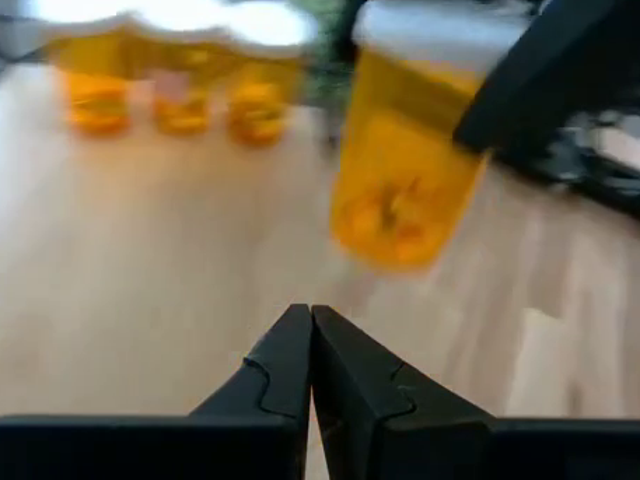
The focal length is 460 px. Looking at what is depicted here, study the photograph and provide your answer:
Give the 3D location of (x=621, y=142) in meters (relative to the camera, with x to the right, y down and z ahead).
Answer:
(0.354, -0.116, 0.571)

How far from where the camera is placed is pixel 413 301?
410mm

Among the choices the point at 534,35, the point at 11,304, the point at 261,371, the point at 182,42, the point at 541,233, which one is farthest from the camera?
the point at 541,233

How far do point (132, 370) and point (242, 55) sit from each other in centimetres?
15.4

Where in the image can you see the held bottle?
(399, 170)

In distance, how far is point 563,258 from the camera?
48.7 cm

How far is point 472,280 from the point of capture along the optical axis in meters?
0.441

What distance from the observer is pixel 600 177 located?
54.6 cm

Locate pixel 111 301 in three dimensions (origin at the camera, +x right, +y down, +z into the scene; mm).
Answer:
(-91, 27, 188)

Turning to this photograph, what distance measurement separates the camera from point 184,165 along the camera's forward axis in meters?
0.244

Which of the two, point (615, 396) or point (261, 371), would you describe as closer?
point (261, 371)

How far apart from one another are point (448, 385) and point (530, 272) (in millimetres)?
164

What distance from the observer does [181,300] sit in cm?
19.8

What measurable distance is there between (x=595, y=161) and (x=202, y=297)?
52.5cm

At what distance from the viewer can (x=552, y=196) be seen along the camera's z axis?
0.546 metres

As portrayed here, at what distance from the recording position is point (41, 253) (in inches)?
7.50

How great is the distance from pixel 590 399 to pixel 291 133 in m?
0.330
